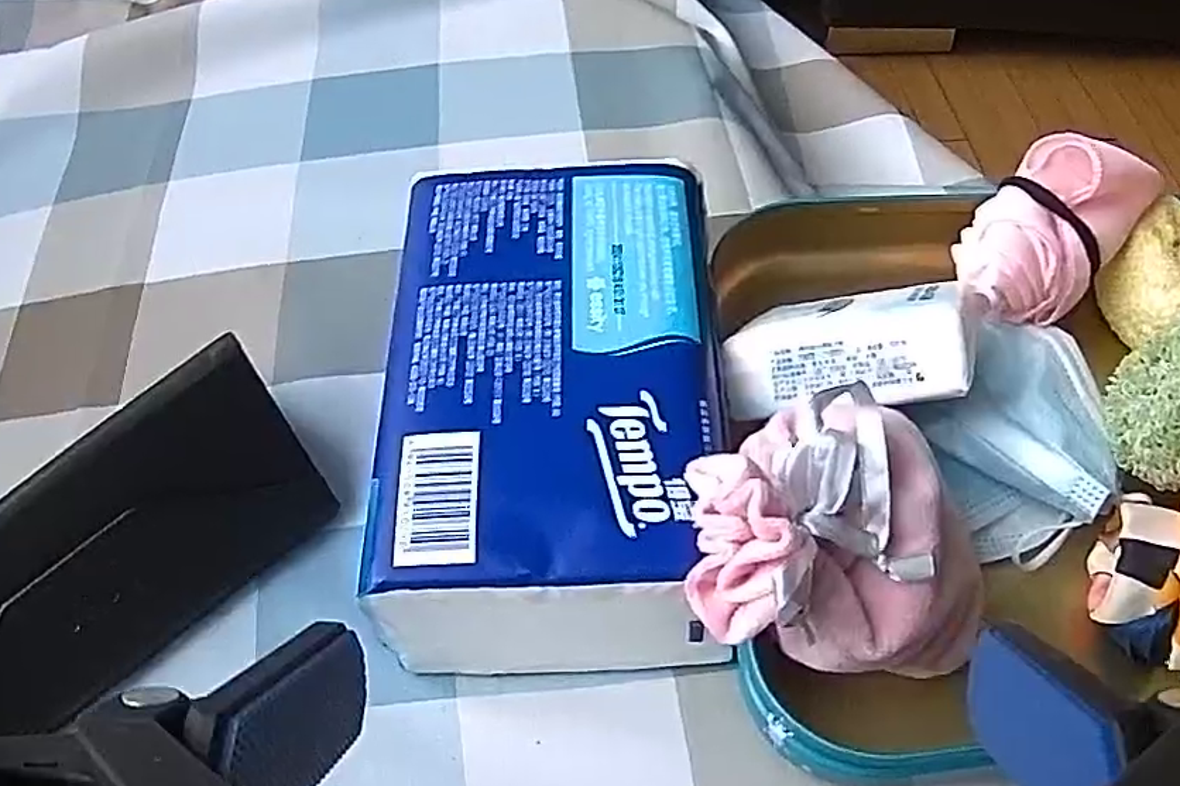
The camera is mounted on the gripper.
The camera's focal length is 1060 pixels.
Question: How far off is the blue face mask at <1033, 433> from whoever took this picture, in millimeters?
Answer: 308

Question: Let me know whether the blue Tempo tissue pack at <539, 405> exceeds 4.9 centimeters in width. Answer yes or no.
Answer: yes

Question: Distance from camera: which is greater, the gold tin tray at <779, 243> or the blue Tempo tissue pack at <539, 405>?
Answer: gold tin tray

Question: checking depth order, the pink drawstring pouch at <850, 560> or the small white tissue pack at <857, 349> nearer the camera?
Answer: pink drawstring pouch

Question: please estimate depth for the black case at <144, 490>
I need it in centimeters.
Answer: 28

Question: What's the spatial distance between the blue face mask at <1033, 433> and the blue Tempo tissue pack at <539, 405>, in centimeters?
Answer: 15

